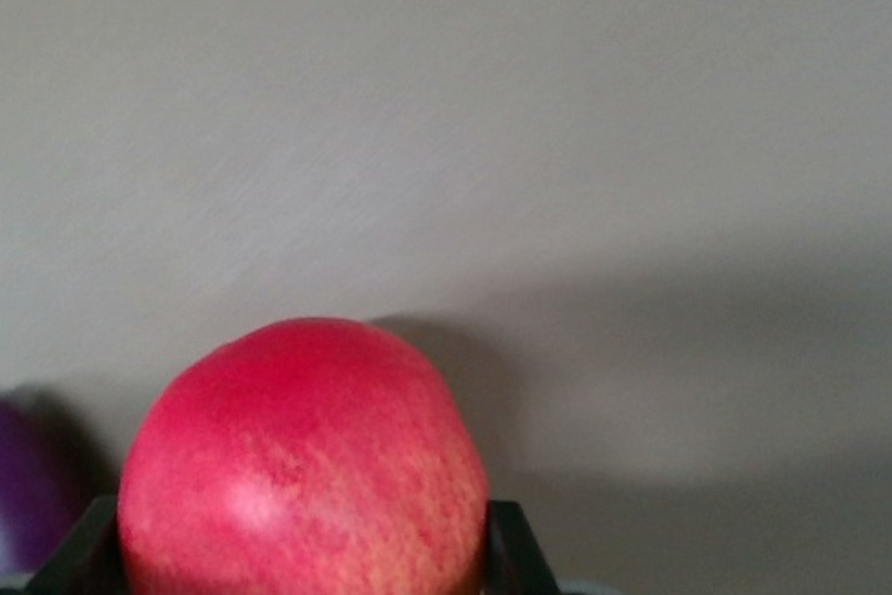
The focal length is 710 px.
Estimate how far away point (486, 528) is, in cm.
14.1
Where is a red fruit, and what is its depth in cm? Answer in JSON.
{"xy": [305, 495], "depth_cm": 11.9}
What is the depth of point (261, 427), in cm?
12.3
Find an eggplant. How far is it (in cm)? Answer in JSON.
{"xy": [13, 490], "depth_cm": 17.9}
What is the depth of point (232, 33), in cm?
19.7
